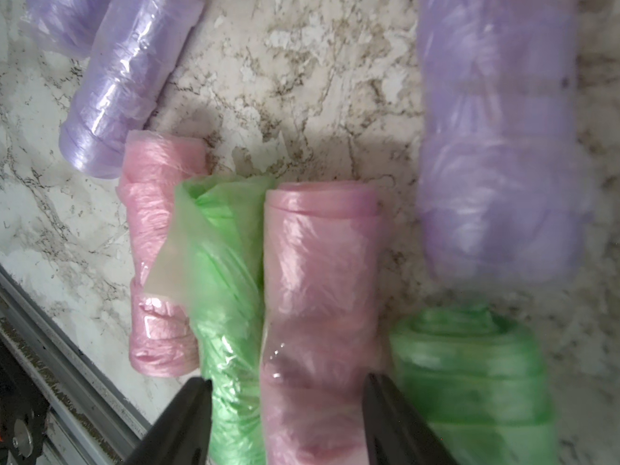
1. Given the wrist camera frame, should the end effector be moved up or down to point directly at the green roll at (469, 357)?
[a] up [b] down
a
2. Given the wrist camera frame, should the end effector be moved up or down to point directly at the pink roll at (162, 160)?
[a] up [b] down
a
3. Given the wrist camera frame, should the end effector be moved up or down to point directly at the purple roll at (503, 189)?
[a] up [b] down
a
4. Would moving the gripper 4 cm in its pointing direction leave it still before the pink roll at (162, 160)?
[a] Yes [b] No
a
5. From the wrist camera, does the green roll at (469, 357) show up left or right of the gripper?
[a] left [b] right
b
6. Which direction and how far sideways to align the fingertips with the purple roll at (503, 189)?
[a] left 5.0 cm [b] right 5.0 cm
b
